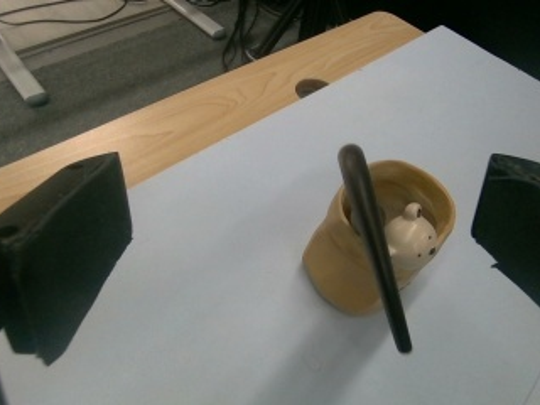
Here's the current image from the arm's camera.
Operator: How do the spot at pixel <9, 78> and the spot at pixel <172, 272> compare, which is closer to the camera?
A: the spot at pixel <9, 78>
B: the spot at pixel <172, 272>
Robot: B
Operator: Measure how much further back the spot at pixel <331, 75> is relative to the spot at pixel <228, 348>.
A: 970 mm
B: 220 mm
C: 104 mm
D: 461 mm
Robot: B
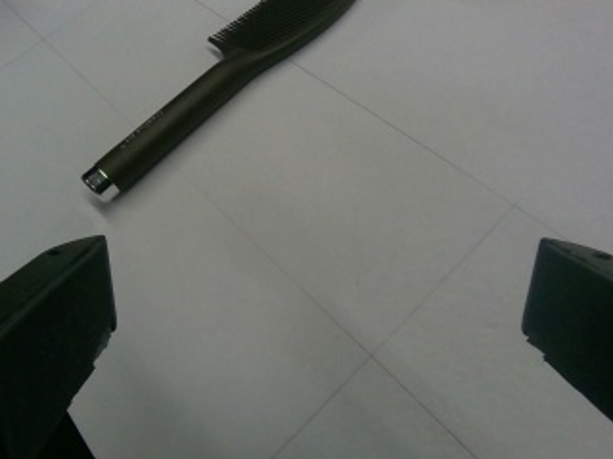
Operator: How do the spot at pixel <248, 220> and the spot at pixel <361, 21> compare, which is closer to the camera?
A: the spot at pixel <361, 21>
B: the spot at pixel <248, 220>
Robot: B
